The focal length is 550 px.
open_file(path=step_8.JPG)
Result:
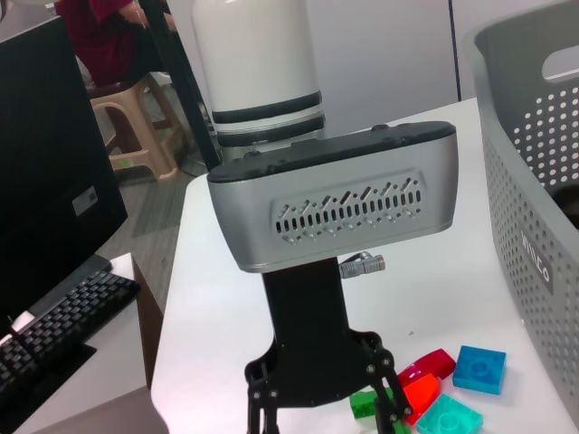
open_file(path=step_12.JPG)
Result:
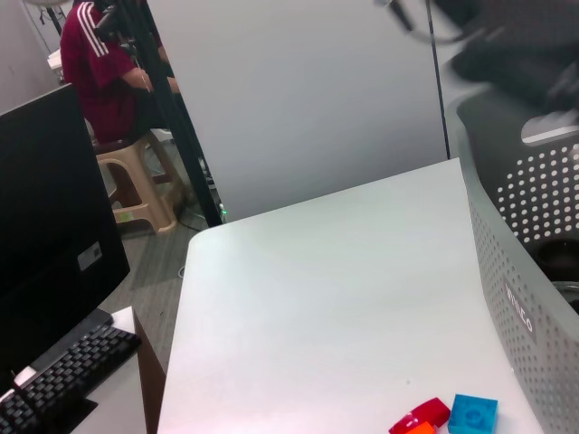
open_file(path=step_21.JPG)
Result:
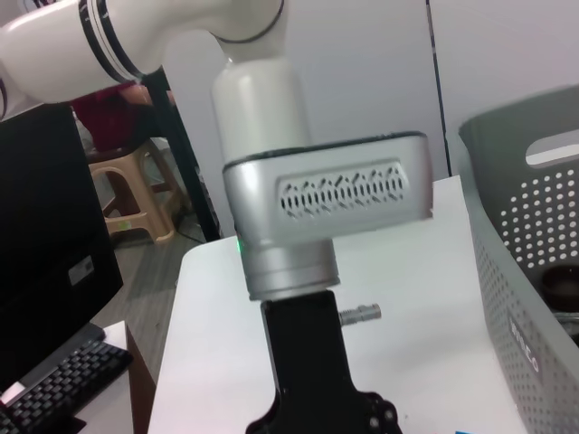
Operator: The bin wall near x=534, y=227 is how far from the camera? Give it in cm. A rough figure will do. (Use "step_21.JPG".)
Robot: The bin wall near x=534, y=227 sits about 49 cm away.
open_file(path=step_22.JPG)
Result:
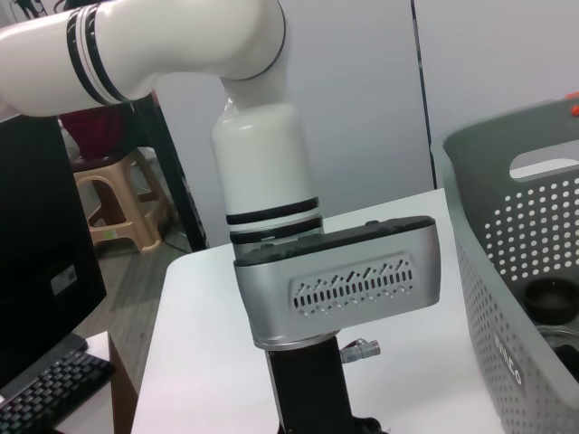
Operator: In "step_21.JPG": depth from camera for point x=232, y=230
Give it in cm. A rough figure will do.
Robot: Point x=232, y=230 sits about 90 cm away.
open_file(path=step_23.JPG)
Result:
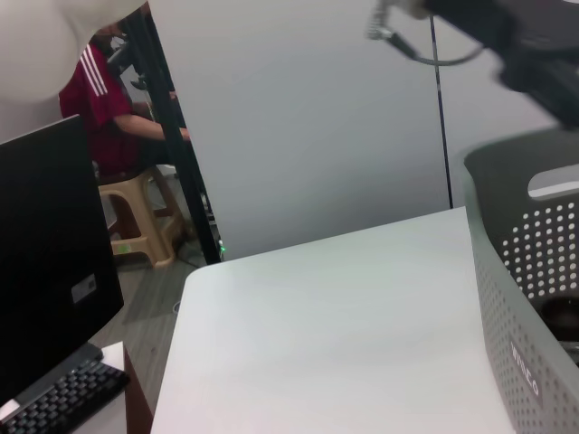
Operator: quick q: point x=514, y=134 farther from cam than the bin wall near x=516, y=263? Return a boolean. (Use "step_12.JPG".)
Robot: true
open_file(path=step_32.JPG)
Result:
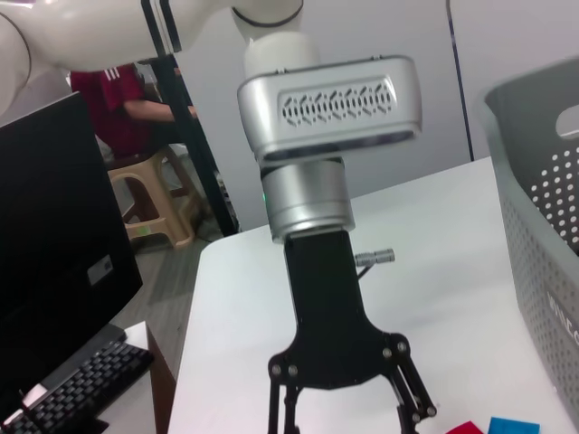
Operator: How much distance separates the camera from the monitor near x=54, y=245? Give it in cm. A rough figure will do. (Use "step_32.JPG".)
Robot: 78 cm, roughly.
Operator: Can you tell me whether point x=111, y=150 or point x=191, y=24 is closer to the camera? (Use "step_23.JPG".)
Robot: The nearer one is point x=191, y=24.
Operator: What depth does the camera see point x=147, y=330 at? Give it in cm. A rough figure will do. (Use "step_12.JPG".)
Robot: The depth is 187 cm.
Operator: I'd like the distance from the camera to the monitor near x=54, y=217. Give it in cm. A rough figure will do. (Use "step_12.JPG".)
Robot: I'd estimate 81 cm.
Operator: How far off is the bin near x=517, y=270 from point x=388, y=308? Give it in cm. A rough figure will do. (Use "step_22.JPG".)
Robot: Approximately 25 cm.
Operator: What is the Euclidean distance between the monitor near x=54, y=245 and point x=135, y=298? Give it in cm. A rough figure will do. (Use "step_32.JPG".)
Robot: roughly 145 cm
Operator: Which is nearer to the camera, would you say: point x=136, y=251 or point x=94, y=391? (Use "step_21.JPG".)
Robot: Closer: point x=94, y=391
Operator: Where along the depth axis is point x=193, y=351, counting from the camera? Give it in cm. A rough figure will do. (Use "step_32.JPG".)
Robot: The depth is 57 cm.
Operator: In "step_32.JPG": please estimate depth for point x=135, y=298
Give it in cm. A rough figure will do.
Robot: About 218 cm.
